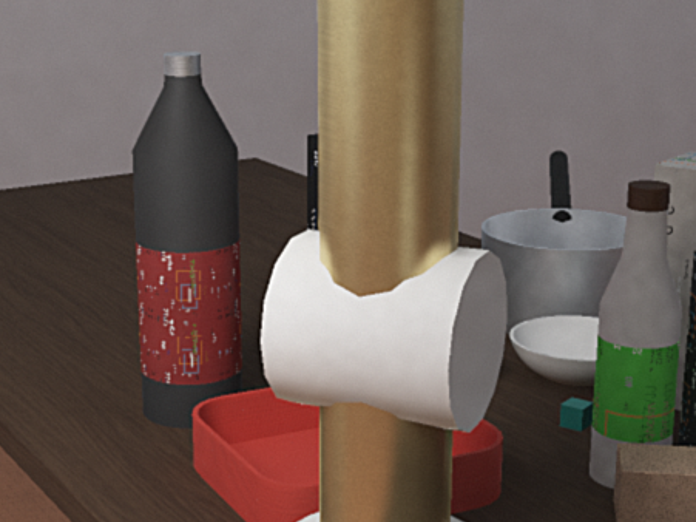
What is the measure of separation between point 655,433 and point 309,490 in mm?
274

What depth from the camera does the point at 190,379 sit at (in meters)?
1.188

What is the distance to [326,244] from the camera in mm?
844

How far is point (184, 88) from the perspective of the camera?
1.149 m

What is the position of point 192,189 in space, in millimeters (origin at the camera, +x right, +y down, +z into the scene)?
(-126, -58, 1144)

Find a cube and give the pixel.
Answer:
[576, 414]

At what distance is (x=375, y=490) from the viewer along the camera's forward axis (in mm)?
864

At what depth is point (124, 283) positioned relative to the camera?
5.280 ft

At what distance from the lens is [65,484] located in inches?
42.99

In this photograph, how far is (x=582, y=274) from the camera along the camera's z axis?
140.0cm

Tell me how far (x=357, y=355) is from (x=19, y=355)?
63.5 centimetres

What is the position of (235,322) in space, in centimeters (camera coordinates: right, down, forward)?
(-9.5, 5.2, 120.2)

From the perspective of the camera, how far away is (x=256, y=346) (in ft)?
4.604
